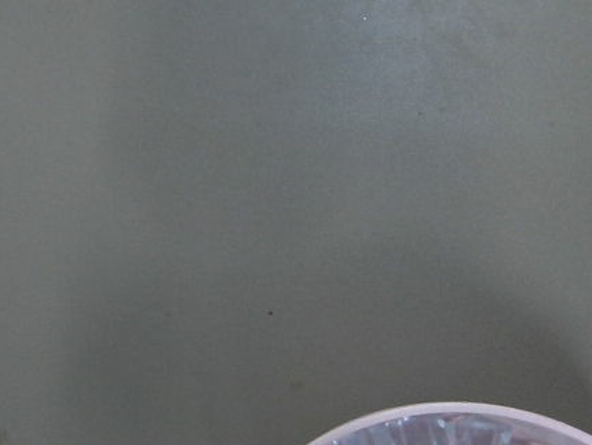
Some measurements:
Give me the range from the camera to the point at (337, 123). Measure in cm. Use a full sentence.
In camera coordinates, the point at (337, 123) has a depth of 34.2 centimetres.

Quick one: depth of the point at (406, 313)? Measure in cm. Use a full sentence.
From the lens, the point at (406, 313) is about 33.3 centimetres away.

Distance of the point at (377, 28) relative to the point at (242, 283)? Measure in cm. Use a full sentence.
The vector from the point at (242, 283) to the point at (377, 28) has a length of 15.4 centimetres.

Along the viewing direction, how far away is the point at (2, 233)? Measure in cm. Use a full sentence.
In this image, the depth of the point at (2, 233) is roughly 34.3 centimetres.

